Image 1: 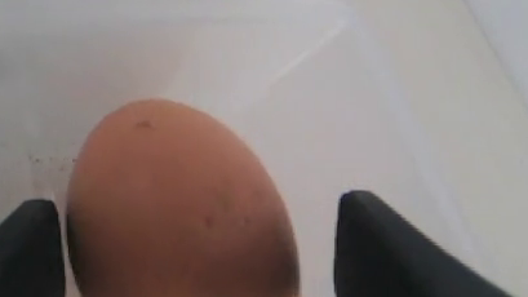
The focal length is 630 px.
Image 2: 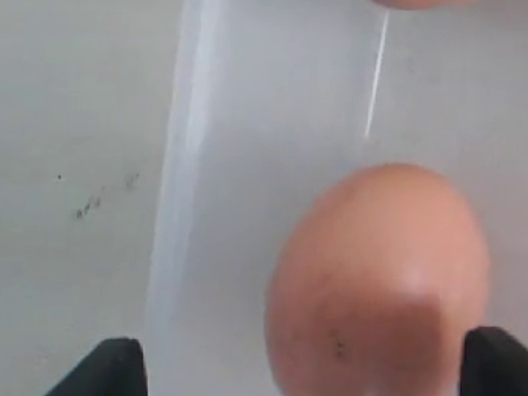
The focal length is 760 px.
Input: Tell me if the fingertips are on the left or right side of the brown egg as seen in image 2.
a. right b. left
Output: b.
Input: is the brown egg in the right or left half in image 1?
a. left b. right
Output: a.
